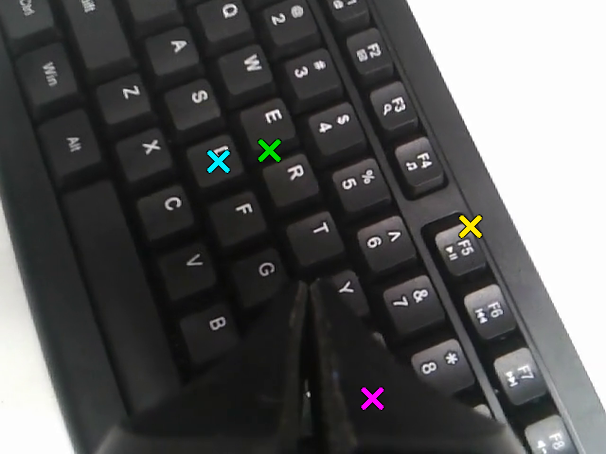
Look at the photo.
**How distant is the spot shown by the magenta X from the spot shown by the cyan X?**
8.9 centimetres

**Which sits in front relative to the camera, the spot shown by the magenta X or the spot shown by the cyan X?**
the spot shown by the magenta X

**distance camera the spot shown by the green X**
13.7 centimetres

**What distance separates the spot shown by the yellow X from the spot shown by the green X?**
6.1 centimetres

